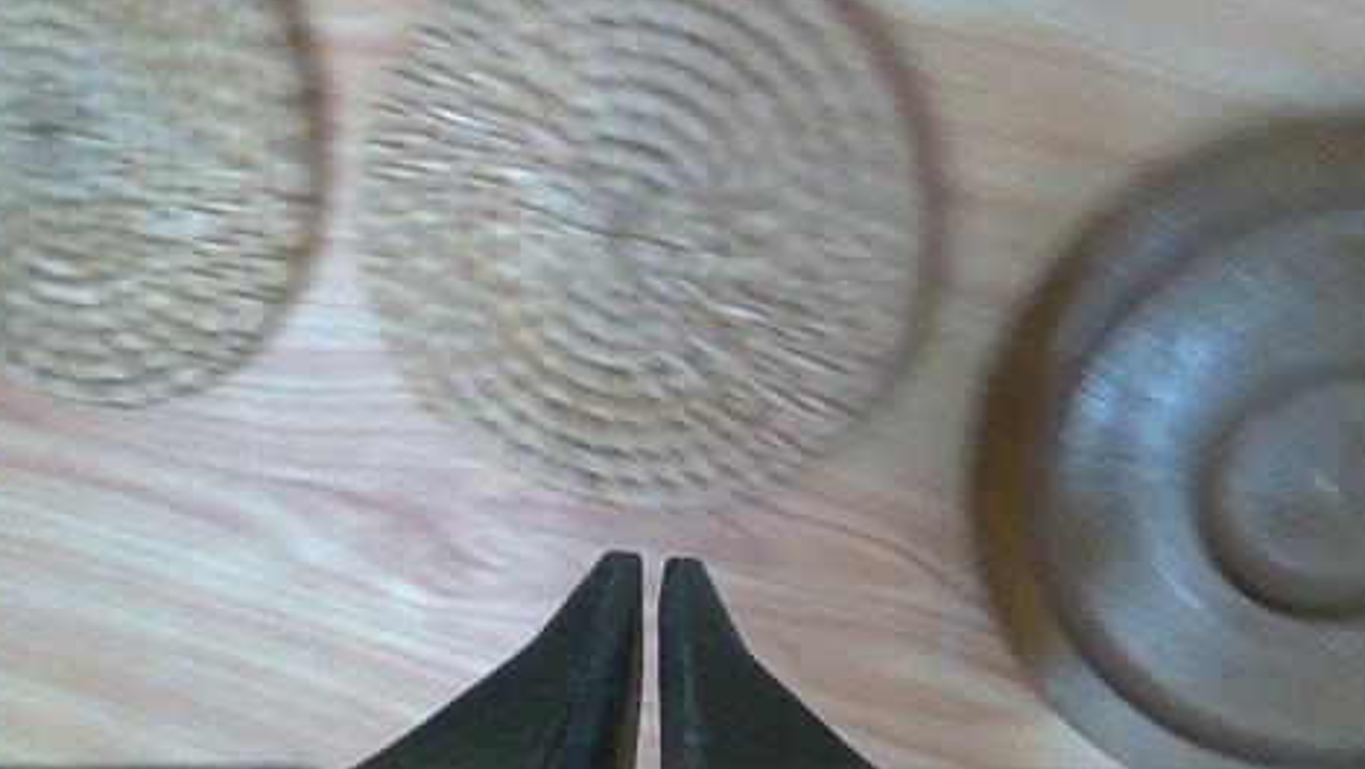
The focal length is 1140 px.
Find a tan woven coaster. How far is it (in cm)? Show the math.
Pixel: (644, 226)
Edges: (363, 210), (922, 210)
Size in pixels = 922 - 363 = 559 px
Actual size ≈ 9.7 cm
Depth = focal length · actual size / size in pixels = 1140 · 9.7 / 559 = 19.8 cm
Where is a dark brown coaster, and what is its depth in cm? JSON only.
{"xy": [1308, 475], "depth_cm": 16.9}
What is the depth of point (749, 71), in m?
0.18
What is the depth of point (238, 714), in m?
0.24
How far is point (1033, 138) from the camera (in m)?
0.17
